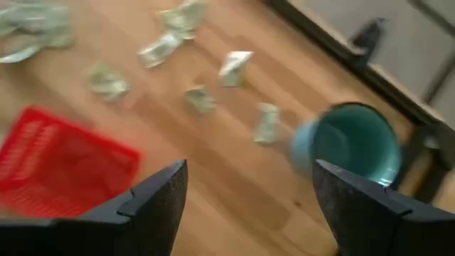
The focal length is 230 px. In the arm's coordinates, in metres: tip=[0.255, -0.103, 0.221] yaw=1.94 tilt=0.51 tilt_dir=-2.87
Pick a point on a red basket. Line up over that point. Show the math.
Red basket: at (68, 169)
Going straight down, the gripper lands at: (229, 165)
Gap right in the picture: about -0.224 m
Gap up in the picture: about -0.006 m
Picture right, in the arm's axes = (cos(yaw), sin(yaw)) = (cos(1.94), sin(1.94)) = (-0.361, 0.933)
Picture up, in the arm's axes = (-sin(yaw), cos(yaw)) = (-0.933, -0.361)
Move = gap right * picture right + gap up * picture up = -0.224 * (-0.361, 0.933) + (-0.006) * (-0.933, -0.361) = (0.086, -0.207) m
Goal = tip + move = (0.255, -0.103) + (0.086, -0.207) = (0.341, -0.310) m
Distance to move = sqrt(0.086^2 + (-0.207)^2) = 0.224 m
Already lined up (within 0.02 m)? 0.224 >= 0.02, so no
